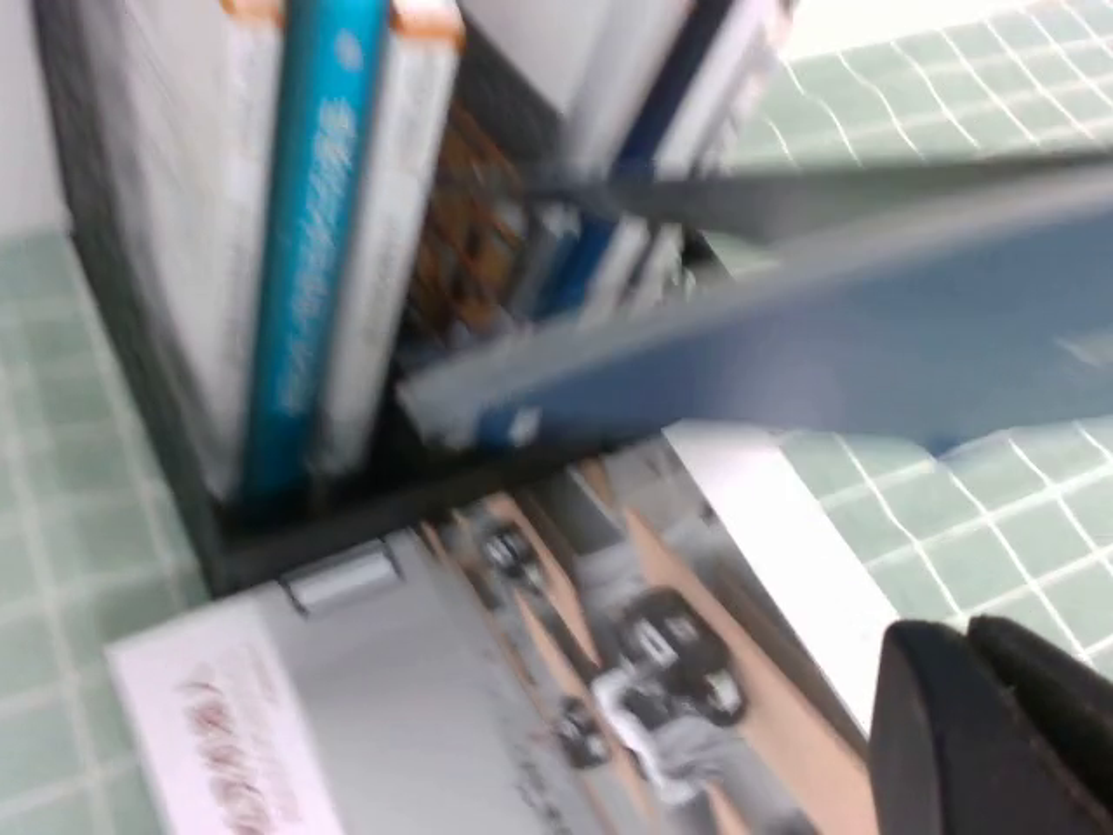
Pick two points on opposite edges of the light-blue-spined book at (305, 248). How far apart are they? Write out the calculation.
Real size: about 2.3 cm
Endpoints: (267, 245), (345, 253)
Apparent size = sqrt((345 - 267)^2 + (253 - 245)^2) = 78 px
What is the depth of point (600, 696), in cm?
41.5
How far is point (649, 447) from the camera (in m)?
0.479
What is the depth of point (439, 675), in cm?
45.1
